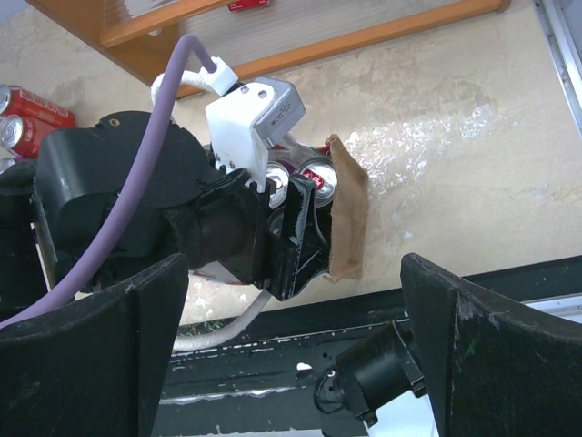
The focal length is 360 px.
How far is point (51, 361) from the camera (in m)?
0.067
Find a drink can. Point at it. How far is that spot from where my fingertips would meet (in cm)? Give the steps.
Where the fingertips would meet: at (294, 261), depth ≈ 15.0 cm
Drink can: at (23, 134), depth ≈ 52.6 cm
Forward = object depth − fingertip depth = 52.6 − 15.0 = 37.6 cm
Right of the fingertips ≈ -40.7 cm
Down from the fingertips ≈ -14.8 cm
Distance = √(forward² + right² + down²) = √(37.6² + (-40.7)² + (-14.8)²) = 57.4 cm
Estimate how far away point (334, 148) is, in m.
0.331
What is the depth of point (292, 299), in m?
0.482
